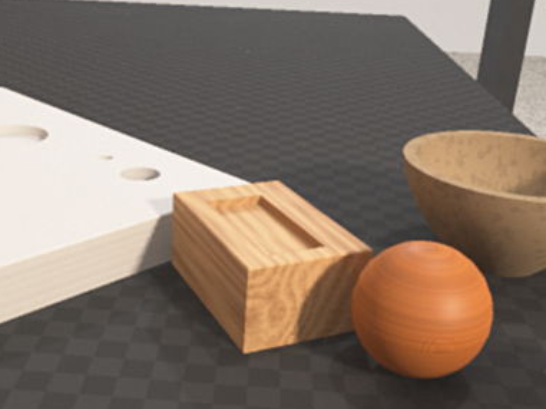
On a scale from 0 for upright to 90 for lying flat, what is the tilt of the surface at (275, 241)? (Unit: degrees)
approx. 90°
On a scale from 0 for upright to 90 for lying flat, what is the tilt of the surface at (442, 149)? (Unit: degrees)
approx. 15°
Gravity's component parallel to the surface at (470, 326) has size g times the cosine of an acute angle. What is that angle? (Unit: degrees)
approx. 13°
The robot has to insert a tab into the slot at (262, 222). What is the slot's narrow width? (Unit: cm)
approx. 2.2 cm
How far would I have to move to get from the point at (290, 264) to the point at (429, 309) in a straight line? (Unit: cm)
approx. 4.4 cm
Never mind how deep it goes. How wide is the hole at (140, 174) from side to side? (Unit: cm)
approx. 1.7 cm
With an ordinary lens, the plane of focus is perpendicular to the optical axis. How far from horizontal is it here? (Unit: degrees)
approx. 68°
